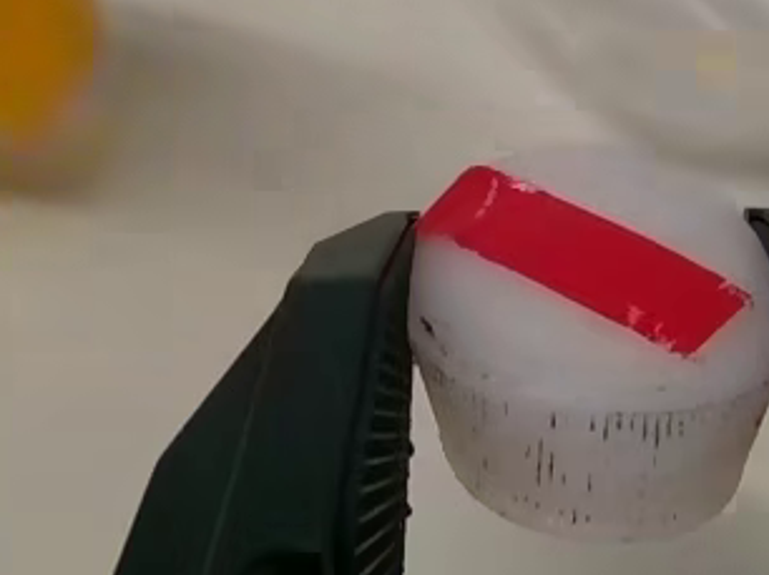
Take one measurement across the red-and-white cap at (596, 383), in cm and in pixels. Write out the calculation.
True size ≈ 3.3 cm
Opposite edges: (586, 538), (612, 153)
Size in pixels = √((612 − 586)² + (538 − 153)²) = 386 px
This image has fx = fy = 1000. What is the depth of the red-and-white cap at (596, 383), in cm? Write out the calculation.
Distance from the camera = focal length × true size ÷ size in pixels = 1000 × 3.3 ÷ 386 = 8.5 cm
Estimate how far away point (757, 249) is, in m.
0.088
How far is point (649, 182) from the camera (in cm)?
8.9
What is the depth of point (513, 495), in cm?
8.4
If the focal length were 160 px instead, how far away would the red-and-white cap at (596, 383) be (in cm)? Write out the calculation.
Distance from the camera = focal length × true size ÷ size in pixels = 160 × 3.3 ÷ 386 = 1.4 cm
